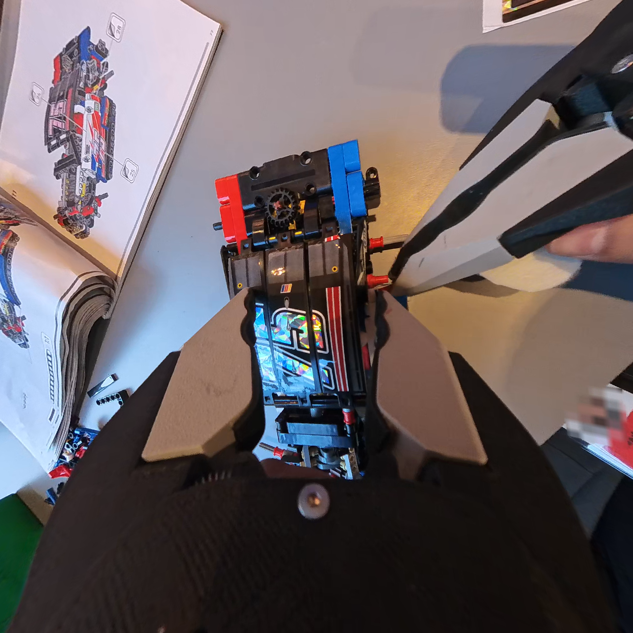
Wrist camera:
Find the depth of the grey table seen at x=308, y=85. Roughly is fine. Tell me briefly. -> It's roughly 184 mm from the lens.
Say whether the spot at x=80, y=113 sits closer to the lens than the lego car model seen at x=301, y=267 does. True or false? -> False
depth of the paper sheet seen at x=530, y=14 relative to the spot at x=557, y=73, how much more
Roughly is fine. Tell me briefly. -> 31 mm, approximately.
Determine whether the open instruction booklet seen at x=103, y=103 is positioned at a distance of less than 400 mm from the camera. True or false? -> True
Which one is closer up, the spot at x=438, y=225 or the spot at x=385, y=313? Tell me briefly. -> The nearer one is the spot at x=385, y=313.
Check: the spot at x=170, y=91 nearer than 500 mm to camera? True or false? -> True
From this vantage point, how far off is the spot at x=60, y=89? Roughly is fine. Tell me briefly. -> I'd say 240 mm.
